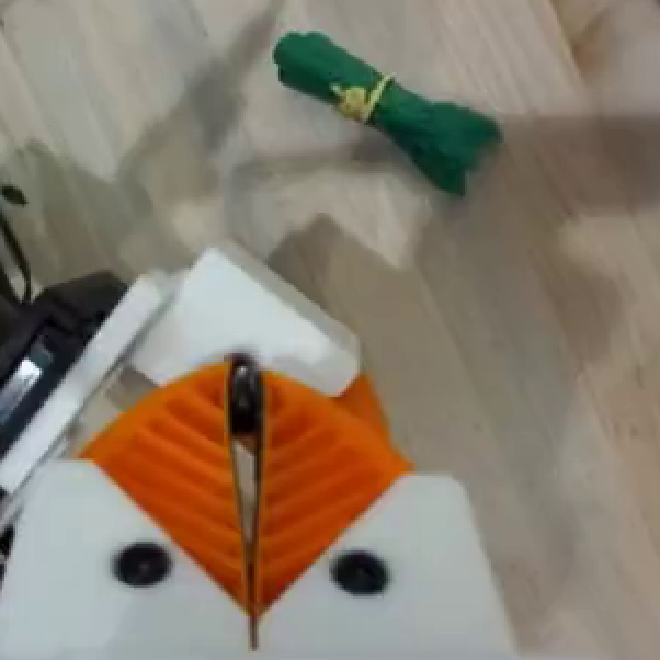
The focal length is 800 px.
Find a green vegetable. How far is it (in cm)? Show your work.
Pixel: (382, 104)
Edges: (286, 36), (478, 162)
Apparent size = sqrt((478 - 286)^2 + (162 - 36)^2) = 230 px
Actual size ≈ 9.7 cm
Depth = focal length * actual size / apparent size = 800 * 9.7 / 230 = 33.7 cm
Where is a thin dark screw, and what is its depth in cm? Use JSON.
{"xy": [244, 402], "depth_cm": 18.1}
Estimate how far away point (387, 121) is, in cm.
34.0
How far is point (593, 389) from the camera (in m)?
0.365
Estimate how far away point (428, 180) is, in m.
0.361
